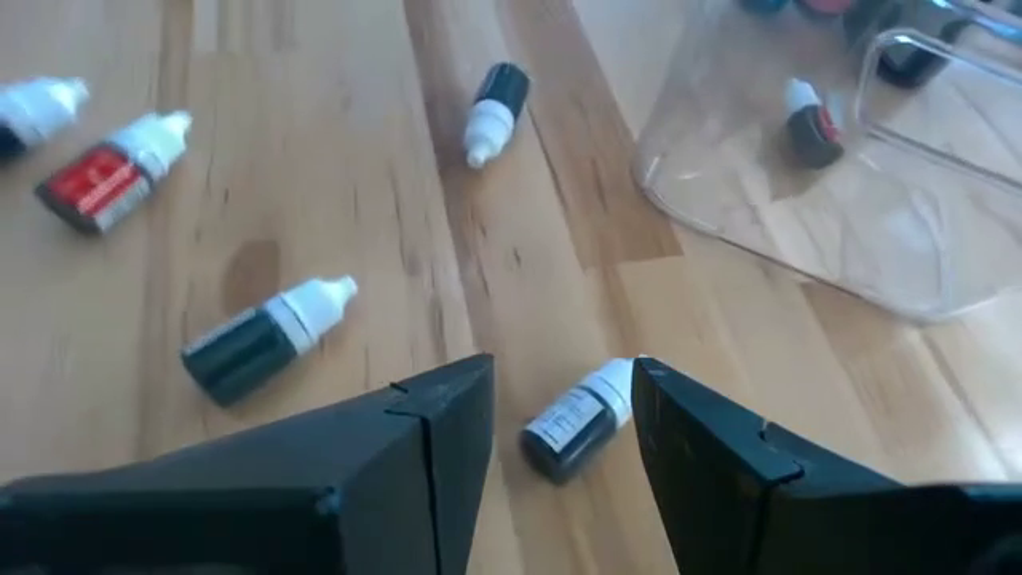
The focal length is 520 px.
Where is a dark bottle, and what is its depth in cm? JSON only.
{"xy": [566, 436], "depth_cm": 13.9}
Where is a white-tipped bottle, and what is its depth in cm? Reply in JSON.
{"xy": [40, 103], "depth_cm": 16.5}
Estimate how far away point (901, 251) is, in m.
0.225
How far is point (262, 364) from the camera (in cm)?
13.9
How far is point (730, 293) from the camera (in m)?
0.196
